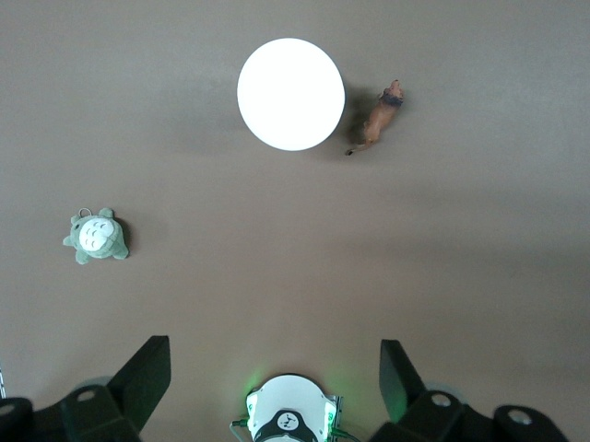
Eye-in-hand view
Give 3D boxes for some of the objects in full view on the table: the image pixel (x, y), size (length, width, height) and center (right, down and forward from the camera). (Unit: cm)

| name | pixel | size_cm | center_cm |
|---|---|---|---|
| brown animal figurine | [390, 101] | [12.4, 3.2, 7.5] | [12.7, -15.3, 56.0] |

